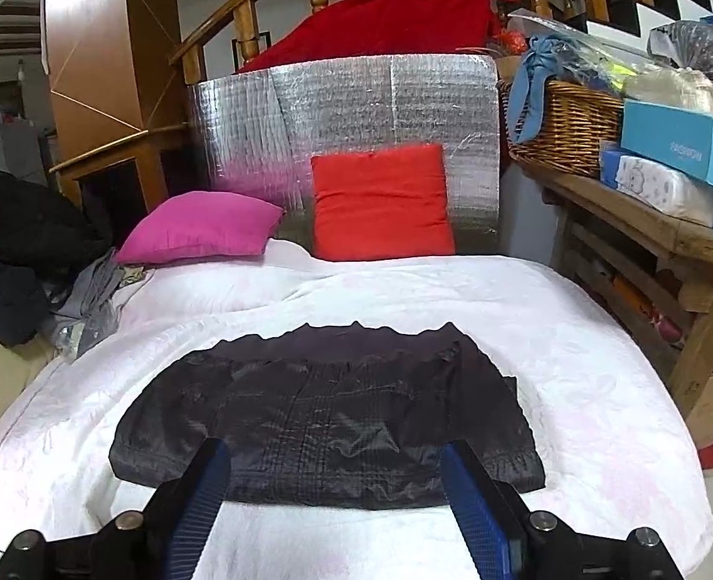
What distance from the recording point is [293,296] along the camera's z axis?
843 mm

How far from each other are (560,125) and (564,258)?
0.619 m

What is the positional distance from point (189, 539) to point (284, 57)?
1.270m

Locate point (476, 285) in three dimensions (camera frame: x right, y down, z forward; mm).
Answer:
(263, -13, 823)

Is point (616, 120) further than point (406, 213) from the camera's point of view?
No

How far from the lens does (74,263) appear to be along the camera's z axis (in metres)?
0.769

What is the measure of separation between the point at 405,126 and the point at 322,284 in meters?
0.606

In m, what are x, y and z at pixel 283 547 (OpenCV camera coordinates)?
(-0.074, 0.266, 0.331)

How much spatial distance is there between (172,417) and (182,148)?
1040 mm

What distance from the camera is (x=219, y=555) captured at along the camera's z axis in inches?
12.66

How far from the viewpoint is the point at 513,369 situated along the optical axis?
559mm

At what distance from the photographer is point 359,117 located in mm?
1122

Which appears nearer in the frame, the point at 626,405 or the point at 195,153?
the point at 626,405

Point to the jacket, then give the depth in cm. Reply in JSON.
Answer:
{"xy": [325, 418], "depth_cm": 40.8}

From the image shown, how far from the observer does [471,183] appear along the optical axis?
1163 millimetres

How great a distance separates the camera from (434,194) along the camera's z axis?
42.71 inches

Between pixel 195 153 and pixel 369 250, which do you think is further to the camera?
pixel 195 153

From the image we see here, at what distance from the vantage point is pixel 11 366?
1.905ft
